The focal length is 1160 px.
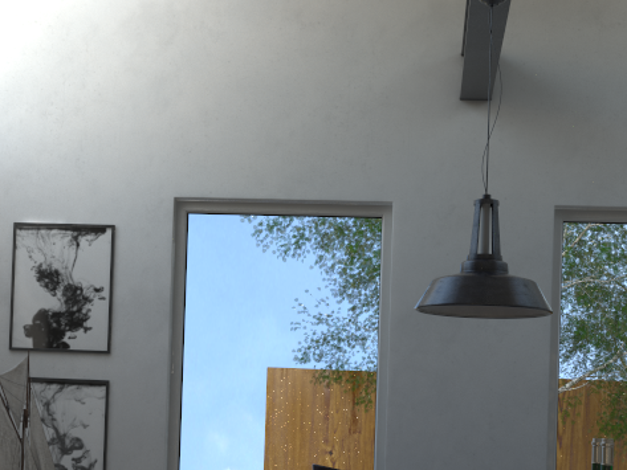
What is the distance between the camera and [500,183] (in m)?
5.13

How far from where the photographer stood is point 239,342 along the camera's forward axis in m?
5.23

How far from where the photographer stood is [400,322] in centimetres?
508

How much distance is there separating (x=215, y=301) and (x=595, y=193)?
1.74 m

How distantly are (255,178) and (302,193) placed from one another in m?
0.23

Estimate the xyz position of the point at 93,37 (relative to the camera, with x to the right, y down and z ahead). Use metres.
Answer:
(-0.99, -0.88, 5.42)

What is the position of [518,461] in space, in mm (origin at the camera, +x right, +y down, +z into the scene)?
(880, 974, 4933)

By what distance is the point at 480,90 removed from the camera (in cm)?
506

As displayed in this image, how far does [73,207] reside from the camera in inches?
209

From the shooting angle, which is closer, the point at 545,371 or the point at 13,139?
the point at 545,371

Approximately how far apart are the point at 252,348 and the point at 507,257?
1199 millimetres

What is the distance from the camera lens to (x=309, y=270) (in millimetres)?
5247

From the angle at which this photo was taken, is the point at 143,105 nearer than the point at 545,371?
No

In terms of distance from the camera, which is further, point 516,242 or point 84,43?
point 84,43

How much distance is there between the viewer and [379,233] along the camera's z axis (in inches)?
207

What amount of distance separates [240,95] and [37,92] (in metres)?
0.94

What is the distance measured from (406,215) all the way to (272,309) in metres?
0.73

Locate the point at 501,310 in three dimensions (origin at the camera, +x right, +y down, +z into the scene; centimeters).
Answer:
(62, 25, 384)

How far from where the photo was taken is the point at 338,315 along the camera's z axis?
5205mm

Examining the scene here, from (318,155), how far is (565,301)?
1.25m

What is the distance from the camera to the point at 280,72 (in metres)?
5.31
